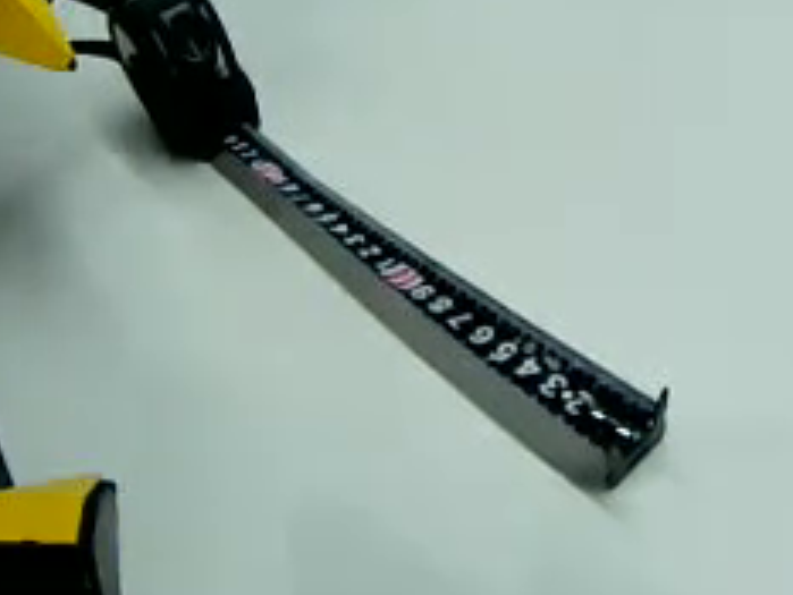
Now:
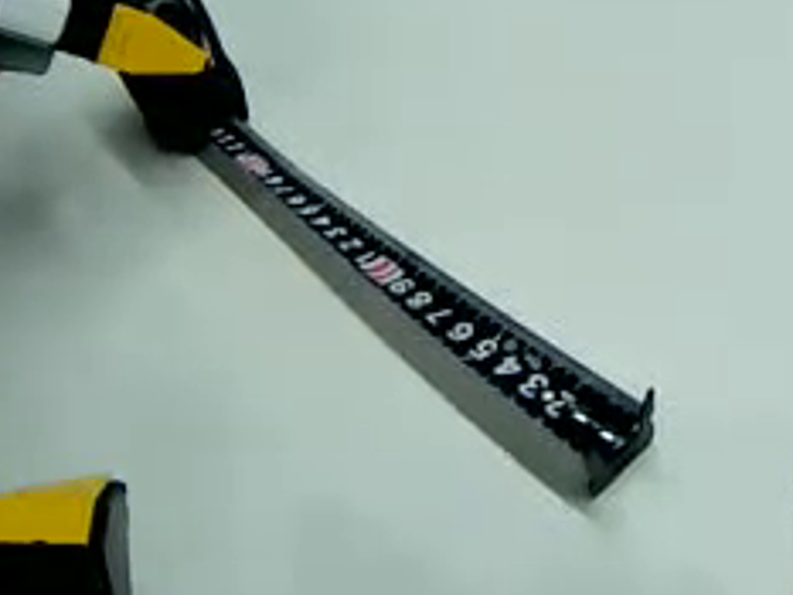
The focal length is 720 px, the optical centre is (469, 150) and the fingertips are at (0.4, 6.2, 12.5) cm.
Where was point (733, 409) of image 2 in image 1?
[743, 410]
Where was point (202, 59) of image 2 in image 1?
[215, 68]
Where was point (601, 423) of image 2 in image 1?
[618, 420]
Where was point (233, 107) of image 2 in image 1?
[245, 114]
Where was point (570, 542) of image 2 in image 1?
[581, 535]
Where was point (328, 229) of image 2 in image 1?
[346, 236]
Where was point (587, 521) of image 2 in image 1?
[602, 513]
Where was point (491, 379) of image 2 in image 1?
[512, 378]
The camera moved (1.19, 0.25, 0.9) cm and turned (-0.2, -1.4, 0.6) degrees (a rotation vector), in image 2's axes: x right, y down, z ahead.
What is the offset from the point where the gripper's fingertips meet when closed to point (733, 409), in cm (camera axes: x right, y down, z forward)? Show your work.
In image 1: (743, 410)
Lens distortion: too large to triangulate
Depth ≈ 18.2 cm
Right of the camera ≈ 7.4 cm
Down from the camera ≈ 7.2 cm
From the fingertips = (right, down, depth) - fingertips = (7.4, 7.2, 18.2) - (0.4, 6.2, 12.5) = (7.0, 1.0, 5.7) cm
Between the fingers? no
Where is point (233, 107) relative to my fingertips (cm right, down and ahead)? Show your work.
In image 1: (245, 114)
Lens distortion: small
With the camera's turn undone = (245, 114) rotated by (0.2, 1.4, -0.6) degrees = (264, 114)
Disparity in x = 264 - 233 = 31 px
Pixels from centre = 264 - 469 = -205 px
Depth = (focal length * move right - pixels from centre * move ahead) / disparity = (720 * 1.19 - (-205) * 0.9) / 31 = (856.8 - (-184.5)) / 31 = 1041.3 / 31 = 33.6 cm
Right of the camera ≈ -11.4 cm
Down from the camera ≈ -2.1 cm
From the fingertips = (right, down, depth) - fingertips = (-11.4, -2.1, 33.6) - (0.4, 6.2, 12.5) = (-11.8, -8.3, 21.1) cm
Between the fingers? no
